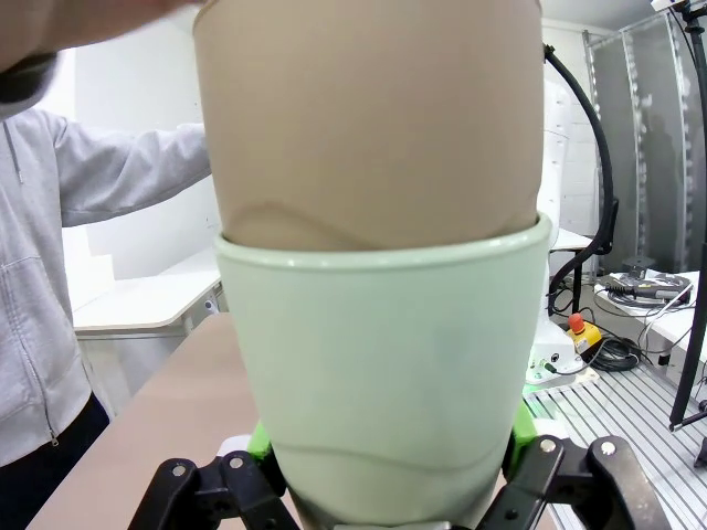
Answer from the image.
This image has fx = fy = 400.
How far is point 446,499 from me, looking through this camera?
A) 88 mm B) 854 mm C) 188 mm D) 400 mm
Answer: A
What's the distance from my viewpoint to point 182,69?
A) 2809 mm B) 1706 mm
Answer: A
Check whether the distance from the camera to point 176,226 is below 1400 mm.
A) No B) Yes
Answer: A
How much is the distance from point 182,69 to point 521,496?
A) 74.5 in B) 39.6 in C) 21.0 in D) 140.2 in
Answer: D
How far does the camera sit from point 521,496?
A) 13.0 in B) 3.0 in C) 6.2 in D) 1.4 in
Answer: B
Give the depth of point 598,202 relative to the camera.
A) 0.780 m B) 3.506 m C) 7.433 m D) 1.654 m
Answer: B
